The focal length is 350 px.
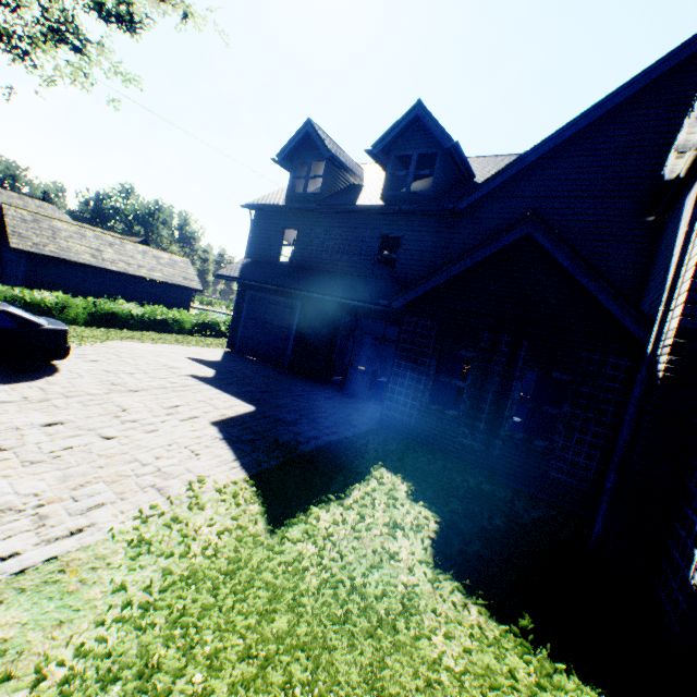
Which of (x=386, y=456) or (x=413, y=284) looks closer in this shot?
(x=386, y=456)

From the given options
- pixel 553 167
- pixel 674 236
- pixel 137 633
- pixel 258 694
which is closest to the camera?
pixel 258 694

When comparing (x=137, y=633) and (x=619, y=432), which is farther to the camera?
(x=619, y=432)

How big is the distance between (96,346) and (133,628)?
36.1 feet

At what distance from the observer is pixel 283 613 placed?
362 cm

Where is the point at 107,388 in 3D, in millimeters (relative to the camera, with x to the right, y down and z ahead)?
(-5797, 955, 8375)

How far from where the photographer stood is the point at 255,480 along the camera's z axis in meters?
5.78

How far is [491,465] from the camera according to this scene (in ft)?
26.2

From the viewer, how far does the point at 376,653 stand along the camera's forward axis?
3338mm

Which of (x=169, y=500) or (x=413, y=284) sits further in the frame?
(x=413, y=284)

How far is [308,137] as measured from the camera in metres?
15.2

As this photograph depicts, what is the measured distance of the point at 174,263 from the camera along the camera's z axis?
2761cm

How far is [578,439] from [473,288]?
3.96 m

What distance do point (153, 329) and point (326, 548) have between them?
72.1ft

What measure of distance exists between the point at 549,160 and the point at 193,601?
12.6m

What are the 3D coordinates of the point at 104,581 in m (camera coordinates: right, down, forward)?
(-2.54, 2.42, 3.63)

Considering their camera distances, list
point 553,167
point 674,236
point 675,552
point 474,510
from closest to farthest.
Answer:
point 675,552 < point 474,510 < point 674,236 < point 553,167

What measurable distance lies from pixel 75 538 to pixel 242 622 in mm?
2172

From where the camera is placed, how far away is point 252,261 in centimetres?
1627

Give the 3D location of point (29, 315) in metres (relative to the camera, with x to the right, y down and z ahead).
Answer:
(-7.88, -0.82, 8.62)

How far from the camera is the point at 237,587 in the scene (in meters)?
3.80

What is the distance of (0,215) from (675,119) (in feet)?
100

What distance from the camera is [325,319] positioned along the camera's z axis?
13914 millimetres
